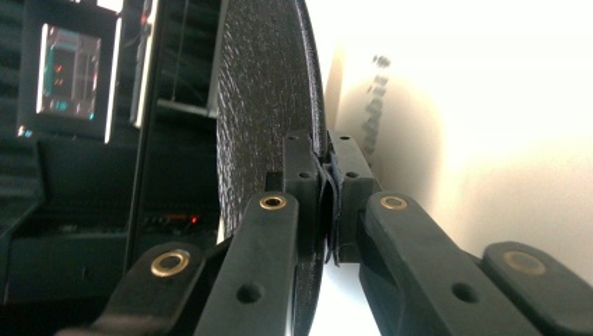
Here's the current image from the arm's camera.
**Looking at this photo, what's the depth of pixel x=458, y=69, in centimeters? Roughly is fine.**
roughly 17 centimeters

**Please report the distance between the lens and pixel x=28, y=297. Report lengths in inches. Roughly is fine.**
roughly 53 inches

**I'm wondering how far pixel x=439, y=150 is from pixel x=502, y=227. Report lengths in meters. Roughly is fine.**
roughly 0.05 meters

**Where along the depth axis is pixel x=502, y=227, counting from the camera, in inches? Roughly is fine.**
roughly 6 inches

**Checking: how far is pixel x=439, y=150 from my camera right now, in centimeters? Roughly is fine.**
roughly 17 centimeters

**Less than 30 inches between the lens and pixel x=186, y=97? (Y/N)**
N

